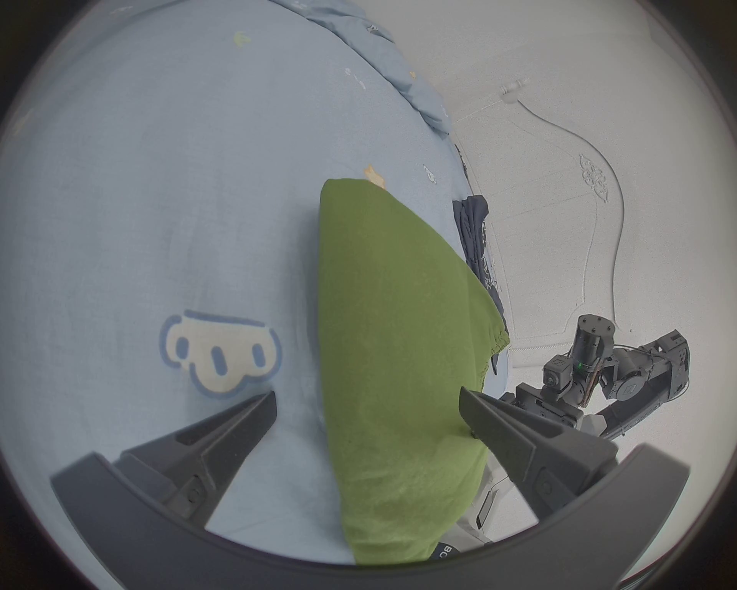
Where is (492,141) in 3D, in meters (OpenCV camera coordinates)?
(0.613, -0.763, 0.728)

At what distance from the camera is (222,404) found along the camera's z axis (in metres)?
0.066

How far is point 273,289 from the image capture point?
9.6 centimetres

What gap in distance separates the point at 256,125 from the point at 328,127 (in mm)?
79

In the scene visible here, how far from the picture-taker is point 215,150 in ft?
0.253

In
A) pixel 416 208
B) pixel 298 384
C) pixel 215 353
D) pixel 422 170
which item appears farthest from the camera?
pixel 422 170

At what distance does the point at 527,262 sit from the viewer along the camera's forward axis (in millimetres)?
653

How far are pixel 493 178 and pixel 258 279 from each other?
1.052 m

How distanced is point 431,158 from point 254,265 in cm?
48.1

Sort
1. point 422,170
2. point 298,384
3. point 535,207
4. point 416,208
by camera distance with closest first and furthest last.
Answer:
point 298,384 → point 416,208 → point 422,170 → point 535,207

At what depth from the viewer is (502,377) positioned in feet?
1.757

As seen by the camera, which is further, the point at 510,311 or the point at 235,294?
the point at 510,311

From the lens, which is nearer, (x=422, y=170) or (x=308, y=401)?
(x=308, y=401)

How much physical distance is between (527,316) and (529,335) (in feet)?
0.248

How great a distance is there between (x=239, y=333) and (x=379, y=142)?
26.8 cm

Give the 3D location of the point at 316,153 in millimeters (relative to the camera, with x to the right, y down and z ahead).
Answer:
(-41, -113, 135)

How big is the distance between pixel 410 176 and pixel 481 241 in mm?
370

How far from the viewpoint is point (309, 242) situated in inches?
4.62

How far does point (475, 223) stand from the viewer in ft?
1.547

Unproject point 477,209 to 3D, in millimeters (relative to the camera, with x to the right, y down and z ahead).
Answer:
(304, -240, 487)

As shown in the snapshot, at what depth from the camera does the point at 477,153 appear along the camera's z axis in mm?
786

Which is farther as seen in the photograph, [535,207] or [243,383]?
[535,207]

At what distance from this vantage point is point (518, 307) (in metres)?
0.675
